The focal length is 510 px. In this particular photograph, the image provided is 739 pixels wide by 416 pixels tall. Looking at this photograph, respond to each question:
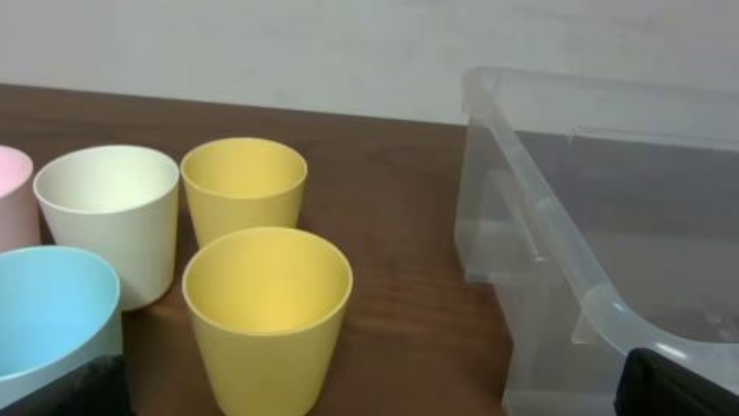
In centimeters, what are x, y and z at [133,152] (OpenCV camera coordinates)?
(-14.9, -3.5, 31.9)

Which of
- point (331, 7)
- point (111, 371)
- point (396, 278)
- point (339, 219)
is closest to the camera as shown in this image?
point (111, 371)

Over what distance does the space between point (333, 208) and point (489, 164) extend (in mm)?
172

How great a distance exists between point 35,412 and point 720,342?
40.5 centimetres

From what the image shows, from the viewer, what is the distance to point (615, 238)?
0.444 m

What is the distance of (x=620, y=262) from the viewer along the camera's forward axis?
0.414 metres

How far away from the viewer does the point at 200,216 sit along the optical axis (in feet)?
0.985

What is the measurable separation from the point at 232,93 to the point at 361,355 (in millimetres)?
385

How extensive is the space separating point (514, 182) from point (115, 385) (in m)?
0.203

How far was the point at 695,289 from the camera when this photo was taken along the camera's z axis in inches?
15.55

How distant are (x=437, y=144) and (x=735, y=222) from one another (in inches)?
11.29

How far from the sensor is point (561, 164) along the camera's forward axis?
1.361ft

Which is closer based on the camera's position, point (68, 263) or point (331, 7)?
point (68, 263)

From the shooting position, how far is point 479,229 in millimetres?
351

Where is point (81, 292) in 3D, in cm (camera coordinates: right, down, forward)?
(-13.7, 4.0, 24.0)

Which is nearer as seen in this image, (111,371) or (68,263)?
(111,371)

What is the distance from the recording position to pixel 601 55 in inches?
22.52

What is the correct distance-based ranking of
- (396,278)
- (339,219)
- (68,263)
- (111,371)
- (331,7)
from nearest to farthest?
1. (111,371)
2. (68,263)
3. (396,278)
4. (339,219)
5. (331,7)

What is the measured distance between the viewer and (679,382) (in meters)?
0.079

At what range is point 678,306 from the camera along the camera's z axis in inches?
14.86

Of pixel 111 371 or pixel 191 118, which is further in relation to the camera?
pixel 191 118

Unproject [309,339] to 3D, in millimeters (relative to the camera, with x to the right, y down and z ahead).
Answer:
(-26, 57, 223)

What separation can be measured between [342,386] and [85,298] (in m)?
0.142
